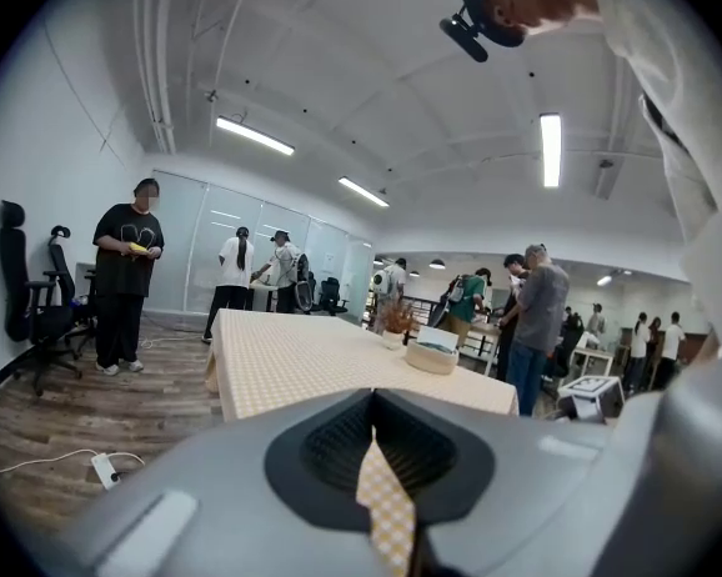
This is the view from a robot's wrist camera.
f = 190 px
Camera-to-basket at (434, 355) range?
63 centimetres
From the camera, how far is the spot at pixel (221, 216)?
284 centimetres
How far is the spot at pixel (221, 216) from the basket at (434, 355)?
385 centimetres
